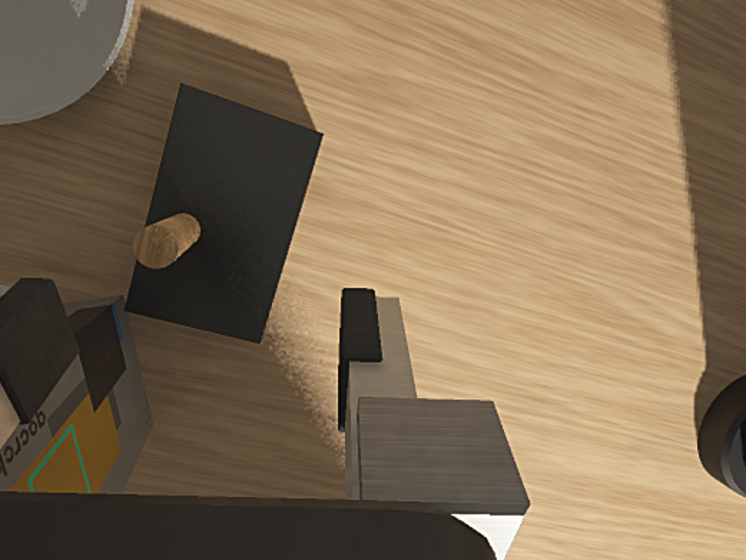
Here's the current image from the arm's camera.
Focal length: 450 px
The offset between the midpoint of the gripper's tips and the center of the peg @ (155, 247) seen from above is 25 millimetres.
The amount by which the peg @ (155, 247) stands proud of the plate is 57 millimetres.
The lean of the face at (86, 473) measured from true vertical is 0 degrees.
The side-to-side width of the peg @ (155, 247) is 15 millimetres.
